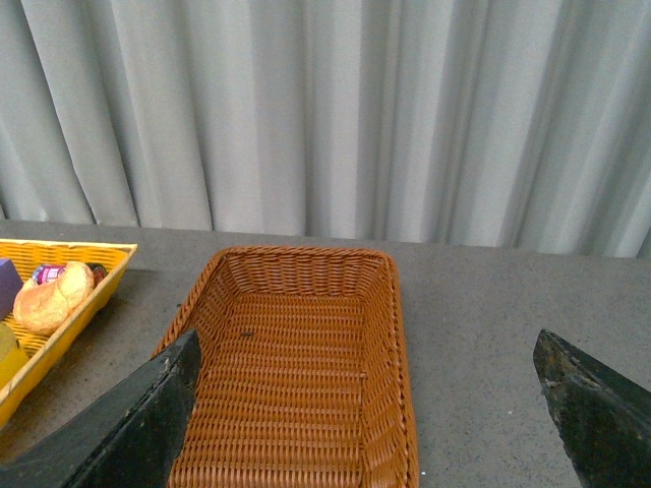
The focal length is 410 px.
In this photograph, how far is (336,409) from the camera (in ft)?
1.303

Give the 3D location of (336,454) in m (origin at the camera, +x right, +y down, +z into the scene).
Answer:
(0.009, 0.182, 0.357)

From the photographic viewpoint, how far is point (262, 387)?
41.8 cm

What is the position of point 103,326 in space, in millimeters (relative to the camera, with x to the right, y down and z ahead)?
(-289, 101, 521)

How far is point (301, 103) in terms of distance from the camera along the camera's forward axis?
62.2 centimetres

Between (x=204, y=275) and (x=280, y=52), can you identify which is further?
(x=280, y=52)

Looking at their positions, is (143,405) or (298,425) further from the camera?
(298,425)

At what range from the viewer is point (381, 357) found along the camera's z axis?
41.4 cm

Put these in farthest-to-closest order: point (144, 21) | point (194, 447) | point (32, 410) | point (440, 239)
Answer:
1. point (440, 239)
2. point (144, 21)
3. point (32, 410)
4. point (194, 447)

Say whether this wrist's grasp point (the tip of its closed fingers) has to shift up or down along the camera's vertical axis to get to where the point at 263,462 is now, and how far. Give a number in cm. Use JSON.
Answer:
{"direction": "down", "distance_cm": 16.3}

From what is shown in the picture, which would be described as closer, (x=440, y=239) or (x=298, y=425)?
(x=298, y=425)

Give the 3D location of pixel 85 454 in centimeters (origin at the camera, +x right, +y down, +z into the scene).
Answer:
(-3.6, 3.1, 6.1)

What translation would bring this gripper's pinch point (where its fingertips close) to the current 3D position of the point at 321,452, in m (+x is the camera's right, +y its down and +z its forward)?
(-0.012, 0.159, 0.258)

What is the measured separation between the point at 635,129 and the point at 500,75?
0.221 metres

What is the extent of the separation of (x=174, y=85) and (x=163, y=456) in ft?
2.042

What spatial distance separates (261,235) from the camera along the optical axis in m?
0.740

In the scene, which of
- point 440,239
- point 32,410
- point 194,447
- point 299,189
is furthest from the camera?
point 440,239

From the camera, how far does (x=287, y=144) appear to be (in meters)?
0.646

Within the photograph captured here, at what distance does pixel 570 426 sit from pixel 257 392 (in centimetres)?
36.4

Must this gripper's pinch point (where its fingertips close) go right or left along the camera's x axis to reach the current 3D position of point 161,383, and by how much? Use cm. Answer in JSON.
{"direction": "left", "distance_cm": 4.0}

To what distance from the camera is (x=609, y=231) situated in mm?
679

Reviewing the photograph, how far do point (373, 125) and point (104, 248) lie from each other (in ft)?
1.455

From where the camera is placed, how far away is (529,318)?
1.759ft

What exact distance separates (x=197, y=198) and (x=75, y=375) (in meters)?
0.352

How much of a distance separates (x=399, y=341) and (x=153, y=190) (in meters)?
0.513

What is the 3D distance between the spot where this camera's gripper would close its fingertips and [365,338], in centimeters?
38.9

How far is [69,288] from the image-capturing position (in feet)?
1.599
